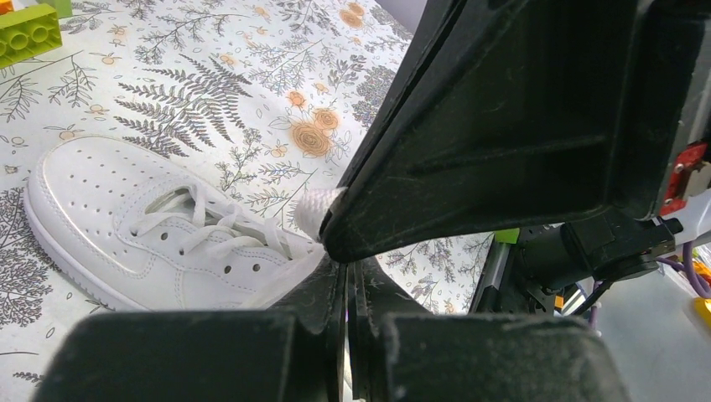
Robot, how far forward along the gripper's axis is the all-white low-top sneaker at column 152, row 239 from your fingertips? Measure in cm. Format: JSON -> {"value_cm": 2.2}
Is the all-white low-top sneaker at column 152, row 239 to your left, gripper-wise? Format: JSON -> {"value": true}
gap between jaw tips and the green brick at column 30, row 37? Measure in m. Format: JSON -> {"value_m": 0.304}
